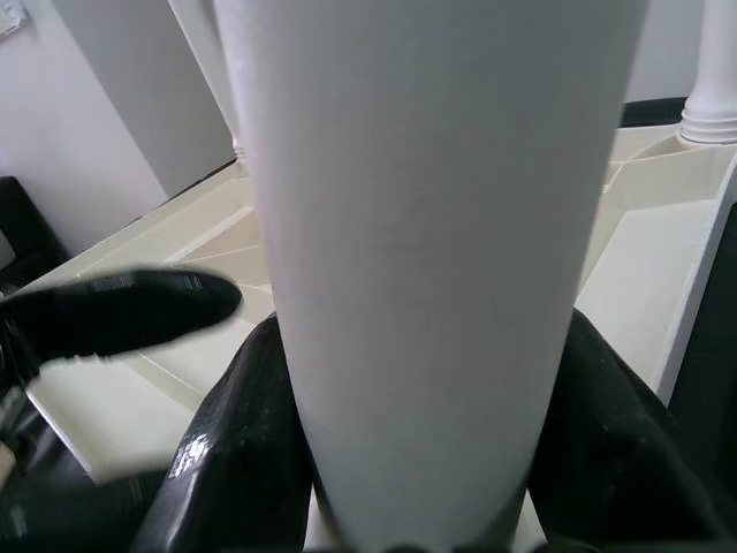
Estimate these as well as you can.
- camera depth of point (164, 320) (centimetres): 16.1
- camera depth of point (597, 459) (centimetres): 5.6
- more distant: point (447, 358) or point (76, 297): point (76, 297)
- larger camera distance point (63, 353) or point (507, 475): point (63, 353)
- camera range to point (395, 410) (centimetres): 5.3
